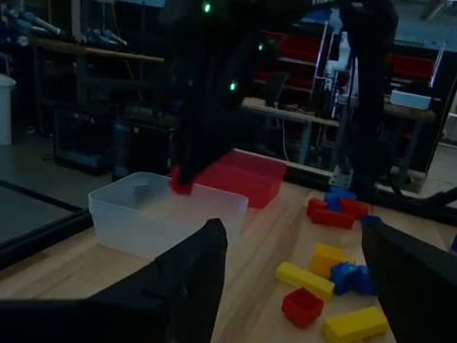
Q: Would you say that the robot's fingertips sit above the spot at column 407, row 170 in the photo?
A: No.
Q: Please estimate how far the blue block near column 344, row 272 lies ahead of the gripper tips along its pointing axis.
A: 24.0 cm more.
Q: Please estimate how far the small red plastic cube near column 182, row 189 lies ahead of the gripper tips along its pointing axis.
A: 28.1 cm more.
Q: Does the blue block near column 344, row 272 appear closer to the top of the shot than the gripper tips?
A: No.
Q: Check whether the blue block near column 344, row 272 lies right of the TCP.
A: Yes
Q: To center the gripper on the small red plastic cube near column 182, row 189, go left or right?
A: Left, judging by the image.
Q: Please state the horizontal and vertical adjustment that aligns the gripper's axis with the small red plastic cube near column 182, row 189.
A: The gripper should go 12.1 cm left and 9.3 cm down.
